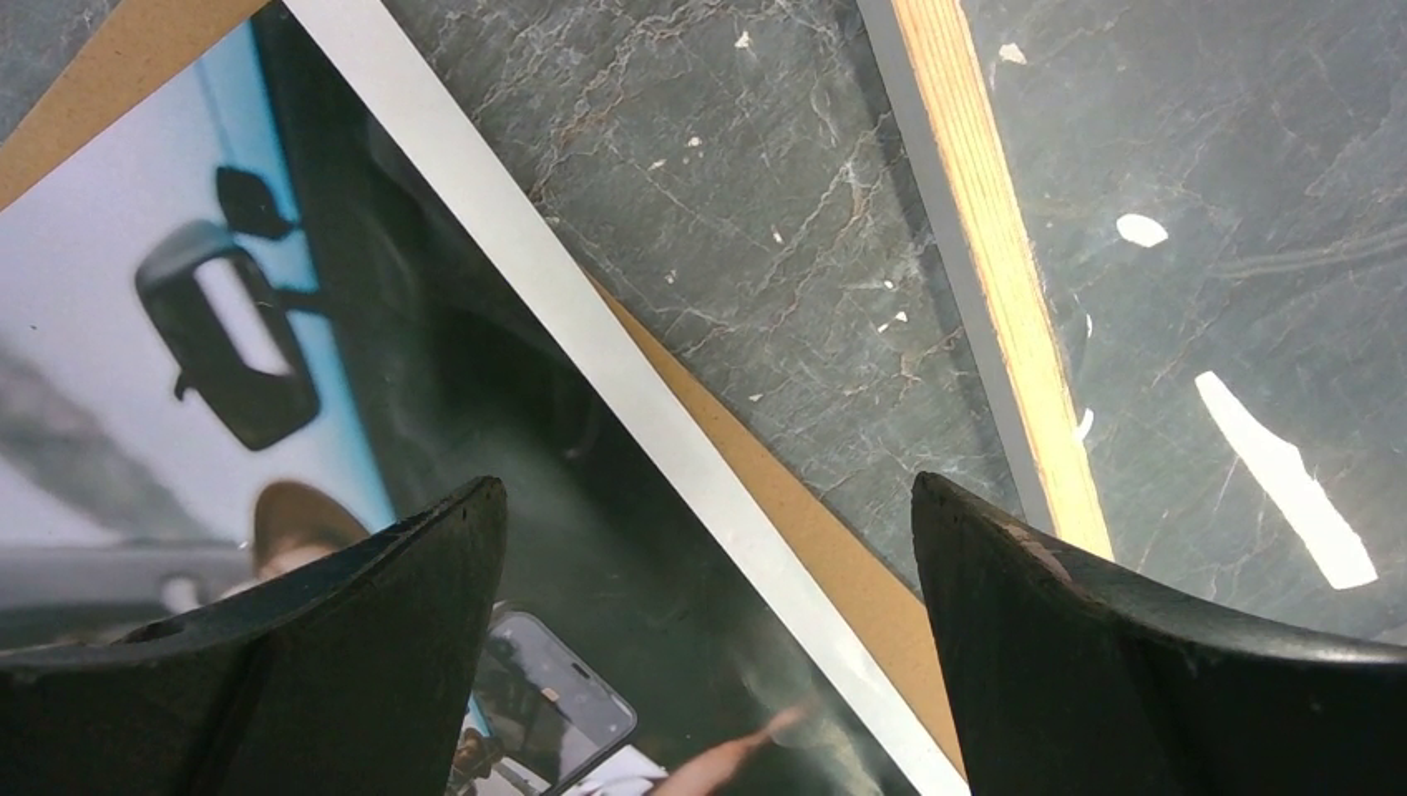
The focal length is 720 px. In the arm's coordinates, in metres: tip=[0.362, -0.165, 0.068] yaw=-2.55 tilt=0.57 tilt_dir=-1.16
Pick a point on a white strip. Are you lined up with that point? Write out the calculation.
White strip: pixel (359, 33)
Where the gripper would land: (684, 405)
Gap right in the image ≈ -0.072 m
Gap up in the image ≈ 0.093 m
Image right, in the arm's axes = (cos(yaw), sin(yaw)) = (cos(-2.55), sin(-2.55)) = (-0.830, -0.558)
Image up, in the arm's axes = (-sin(yaw), cos(yaw)) = (0.558, -0.830)
Move = gap right · image right + gap up · image up = -0.072 · (-0.830, -0.558) + 0.093 · (0.558, -0.830) = (0.112, -0.037) m
Target = tip + move = (0.362, -0.165) + (0.112, -0.037) = (0.474, -0.202) m
Length of the move = √(0.112² + (-0.037)²) = 0.118 m
Lined up (within 0.02 m)? 0.118 ≥ 0.02, so no
